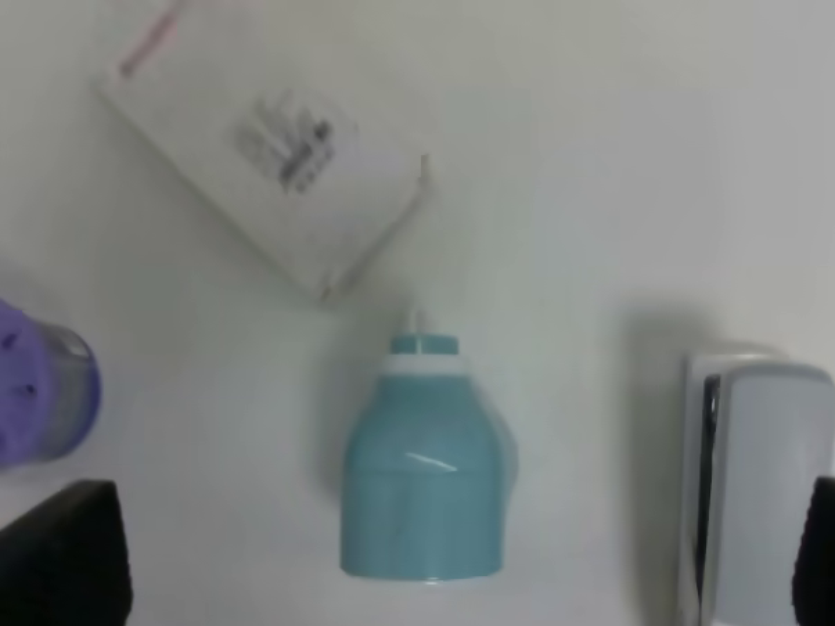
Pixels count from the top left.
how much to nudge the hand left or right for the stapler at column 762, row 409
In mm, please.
Looks like 98mm to the right.
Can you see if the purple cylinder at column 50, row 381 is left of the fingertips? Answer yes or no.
Yes
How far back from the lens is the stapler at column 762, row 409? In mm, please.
About 266mm.
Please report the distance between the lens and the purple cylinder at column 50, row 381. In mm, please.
Its depth is about 334mm.
